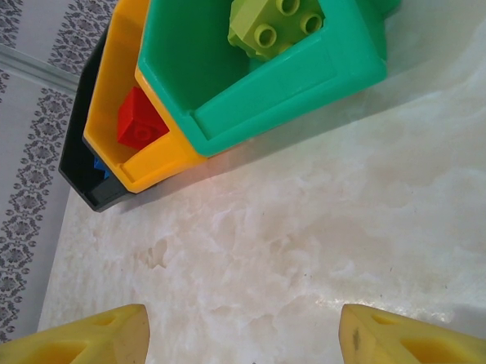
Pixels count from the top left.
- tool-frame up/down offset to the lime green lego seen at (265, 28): 8 cm up
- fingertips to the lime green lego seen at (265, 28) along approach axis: 9 cm
